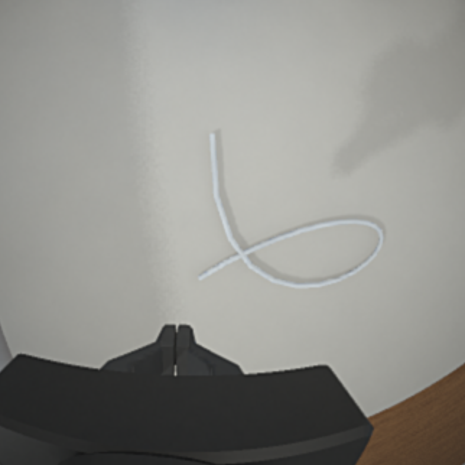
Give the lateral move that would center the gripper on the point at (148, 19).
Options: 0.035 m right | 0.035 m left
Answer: 0.035 m left
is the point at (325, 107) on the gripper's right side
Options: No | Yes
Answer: Yes
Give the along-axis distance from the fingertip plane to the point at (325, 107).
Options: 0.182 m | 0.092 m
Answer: 0.092 m
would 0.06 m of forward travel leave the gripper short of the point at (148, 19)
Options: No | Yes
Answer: Yes
